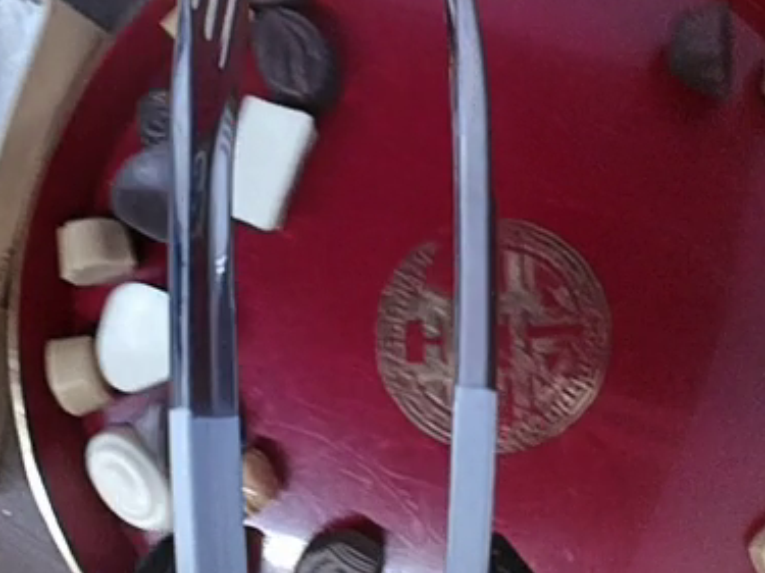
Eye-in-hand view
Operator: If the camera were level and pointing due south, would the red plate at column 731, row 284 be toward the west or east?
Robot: west
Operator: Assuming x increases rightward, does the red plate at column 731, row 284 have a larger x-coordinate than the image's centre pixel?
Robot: yes
